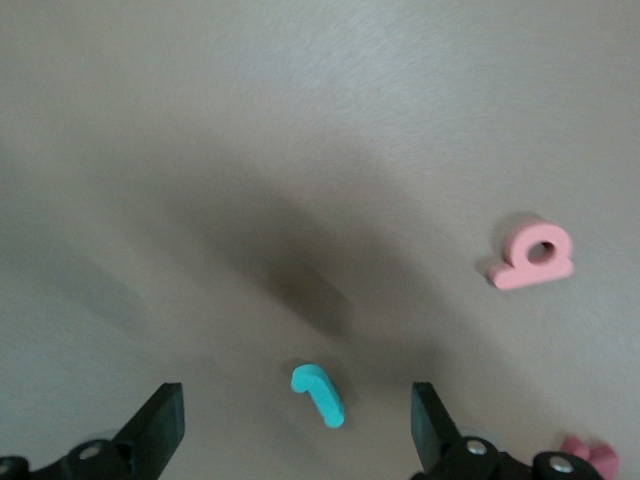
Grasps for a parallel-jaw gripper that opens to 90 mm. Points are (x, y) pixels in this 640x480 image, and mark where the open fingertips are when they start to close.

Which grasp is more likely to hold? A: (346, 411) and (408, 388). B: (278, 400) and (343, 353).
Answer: B

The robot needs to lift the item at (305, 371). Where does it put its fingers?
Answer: [[293, 409], [352, 369]]

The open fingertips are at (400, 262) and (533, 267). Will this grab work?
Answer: No

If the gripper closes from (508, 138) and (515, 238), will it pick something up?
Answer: No

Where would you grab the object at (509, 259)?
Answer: [[517, 197], [529, 301]]

